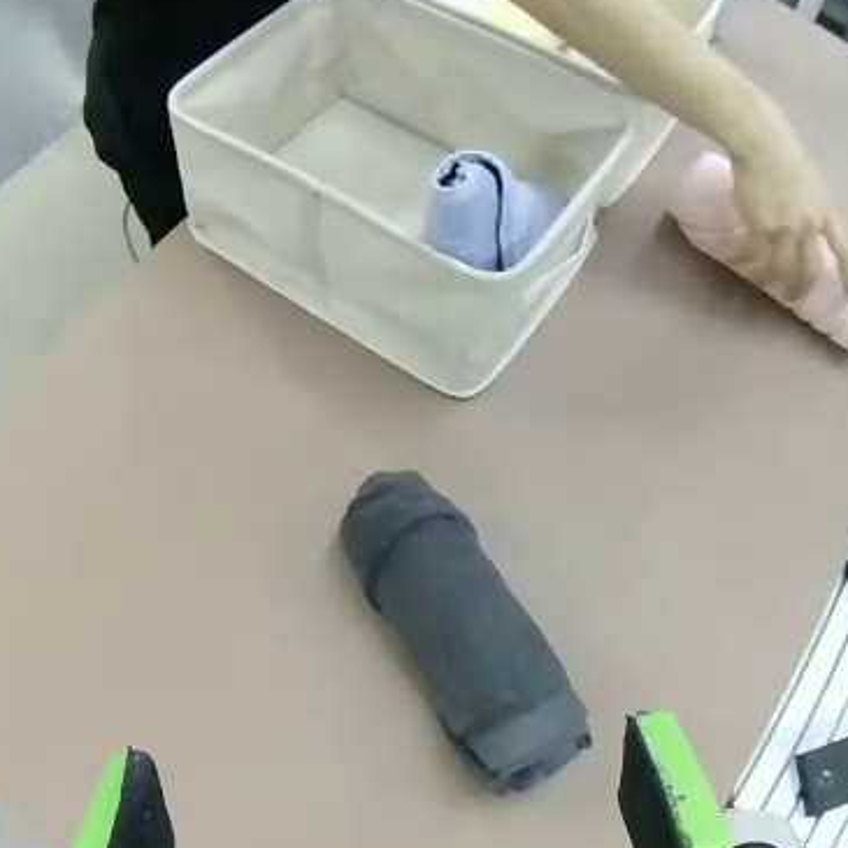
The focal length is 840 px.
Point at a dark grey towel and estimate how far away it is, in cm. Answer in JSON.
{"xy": [496, 679], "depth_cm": 46.2}
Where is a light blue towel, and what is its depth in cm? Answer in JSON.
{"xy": [489, 214], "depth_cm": 48.7}
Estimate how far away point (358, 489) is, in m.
0.581
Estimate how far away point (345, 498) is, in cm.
57.8
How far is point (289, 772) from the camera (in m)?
0.515
